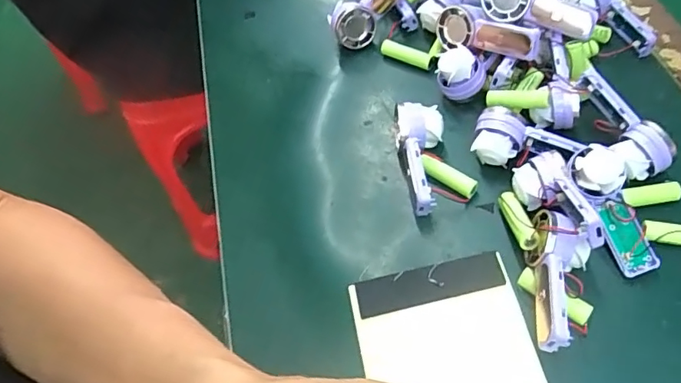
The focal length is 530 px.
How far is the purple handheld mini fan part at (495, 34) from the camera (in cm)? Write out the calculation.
Edges: (437, 22), (540, 40)
True size: about 8.6 cm
Size in the image = sqrt((540 - 437)^2 + (40 - 22)^2) = 105 px
Depth = focal length * true size / size in the image = 530 * 8.6 / 105 = 43.4 cm
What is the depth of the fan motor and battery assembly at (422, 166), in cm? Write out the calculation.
Edges: (398, 104), (430, 214)
True size: about 8.9 cm
Size in the image = sqrt((430 - 398)^2 + (214 - 104)^2) = 115 px
Depth = focal length * true size / size in the image = 530 * 8.9 / 115 = 41.0 cm
